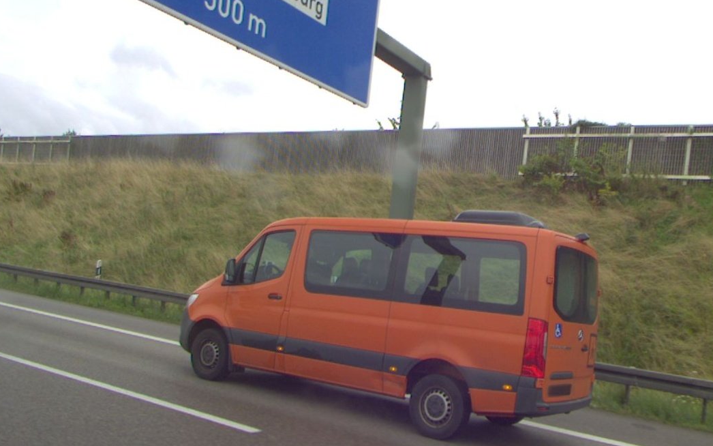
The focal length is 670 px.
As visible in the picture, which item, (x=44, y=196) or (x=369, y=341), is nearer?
(x=369, y=341)

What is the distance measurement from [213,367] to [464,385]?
5.09 m

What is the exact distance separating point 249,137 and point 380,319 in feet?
97.6

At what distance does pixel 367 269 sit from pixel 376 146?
23.2m

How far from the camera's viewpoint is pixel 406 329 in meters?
7.46

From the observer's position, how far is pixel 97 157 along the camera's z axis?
44.5 metres

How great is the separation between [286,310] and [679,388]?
6941mm

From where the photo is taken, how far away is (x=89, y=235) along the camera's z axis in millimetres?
32668

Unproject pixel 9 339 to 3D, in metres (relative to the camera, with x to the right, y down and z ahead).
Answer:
(-5.45, 1.80, 11.18)

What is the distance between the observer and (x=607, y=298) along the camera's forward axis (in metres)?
6.24

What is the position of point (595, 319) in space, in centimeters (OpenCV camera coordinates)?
(230, 88, 623)

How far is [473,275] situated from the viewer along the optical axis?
7.22 meters

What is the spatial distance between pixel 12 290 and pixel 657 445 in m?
21.0

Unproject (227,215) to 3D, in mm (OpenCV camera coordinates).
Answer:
(-5456, -274, 29840)

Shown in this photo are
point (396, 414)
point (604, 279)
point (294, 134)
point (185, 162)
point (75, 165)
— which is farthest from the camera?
point (75, 165)

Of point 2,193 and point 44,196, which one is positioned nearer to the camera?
point 44,196

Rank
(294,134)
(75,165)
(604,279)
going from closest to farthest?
(604,279) < (294,134) < (75,165)

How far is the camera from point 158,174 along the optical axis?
3780cm

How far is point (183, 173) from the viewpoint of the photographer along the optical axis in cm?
3701

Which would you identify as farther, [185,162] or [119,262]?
[185,162]

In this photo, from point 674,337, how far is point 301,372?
10.3 m

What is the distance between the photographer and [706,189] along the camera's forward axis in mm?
21498

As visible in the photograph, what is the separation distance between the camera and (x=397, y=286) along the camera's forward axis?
9.05 m
